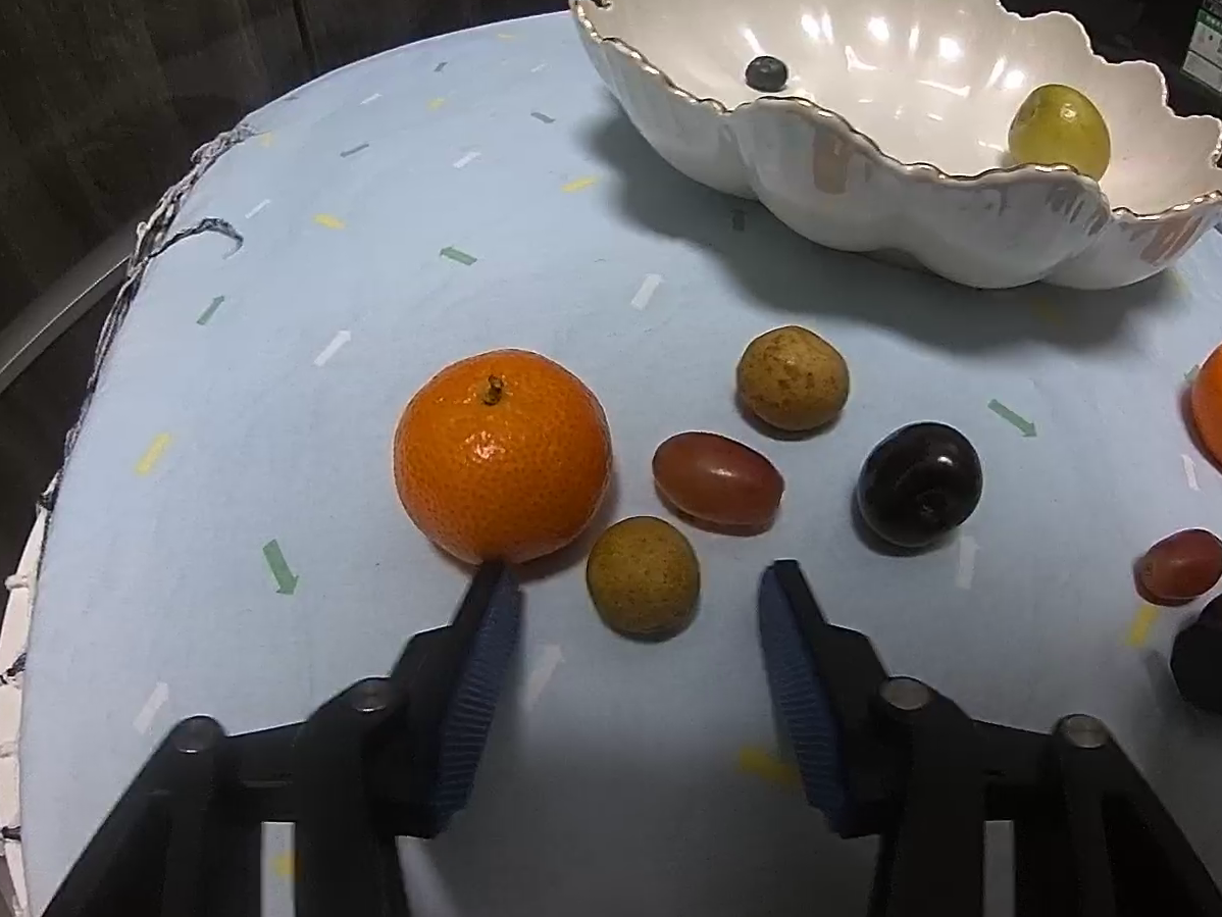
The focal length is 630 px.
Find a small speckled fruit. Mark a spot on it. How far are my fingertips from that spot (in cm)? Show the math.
Where the fingertips would meet: pixel (634, 579), depth ≈ 13.1 cm
Small speckled fruit: pixel (641, 563), depth ≈ 11.2 cm
Forward = object depth - fingertip depth = 11.2 - 13.1 = -1.9 cm
Right of the fingertips ≈ 0.1 cm
Down from the fingertips ≈ -0.8 cm
Total distance = √(forward² + right² + down²) = √((-1.9)² + 0.1² + (-0.8)²) = 2.1 cm
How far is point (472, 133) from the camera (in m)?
0.260
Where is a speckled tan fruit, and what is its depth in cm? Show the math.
Location: (794, 374)
Edge pixels: (745, 348), (839, 411)
Apparent span = √((839 - 745)² + (411 - 348)²) = 113 px
Physical span ≈ 2.7 cm
Depth = focal length · physical span / apparent span = 630 · 2.7 / 113 = 15.1 cm
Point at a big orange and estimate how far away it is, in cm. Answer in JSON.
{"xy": [504, 439], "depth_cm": 11.3}
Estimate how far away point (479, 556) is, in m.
0.117
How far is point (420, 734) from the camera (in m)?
0.070
